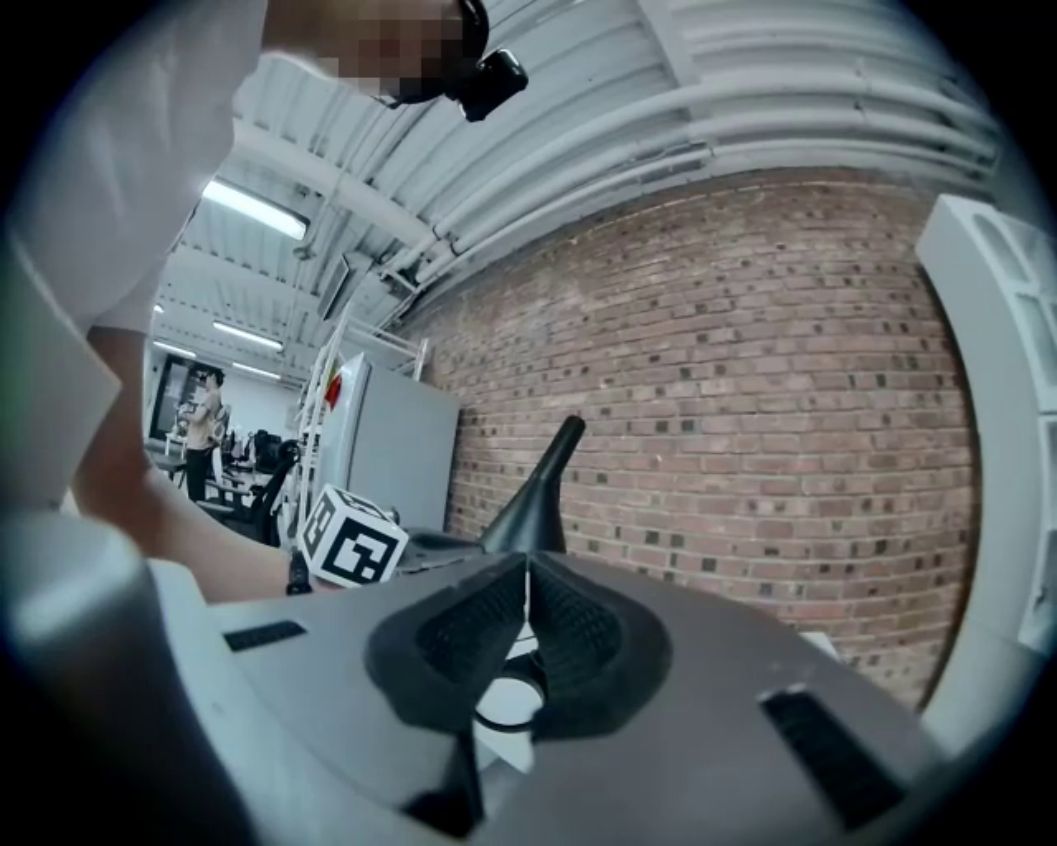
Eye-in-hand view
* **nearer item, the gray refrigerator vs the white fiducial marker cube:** The white fiducial marker cube.
